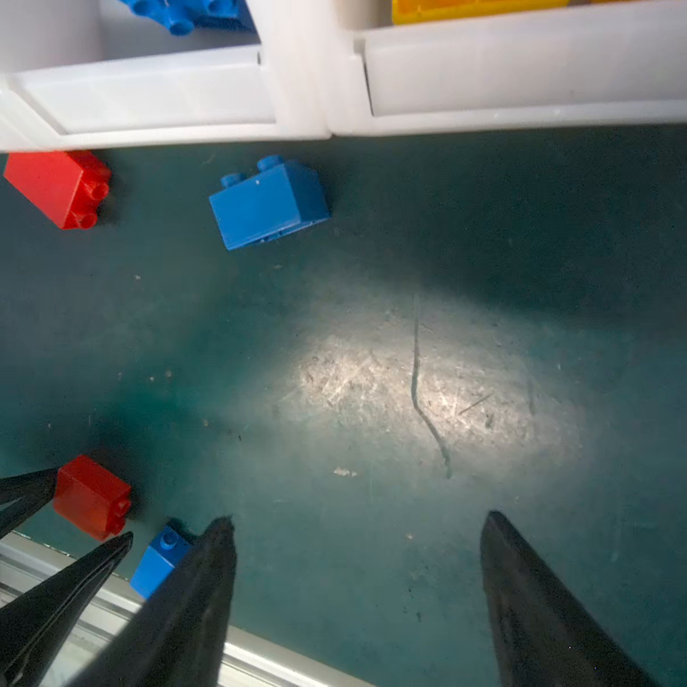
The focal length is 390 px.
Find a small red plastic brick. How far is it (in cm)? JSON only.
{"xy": [93, 494], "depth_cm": 22.1}
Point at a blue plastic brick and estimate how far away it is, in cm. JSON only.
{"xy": [272, 204], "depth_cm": 13.3}
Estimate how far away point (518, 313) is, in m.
0.150
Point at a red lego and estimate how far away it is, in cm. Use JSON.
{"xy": [62, 180], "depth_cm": 17.5}
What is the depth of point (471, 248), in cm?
14.9
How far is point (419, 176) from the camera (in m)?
0.148
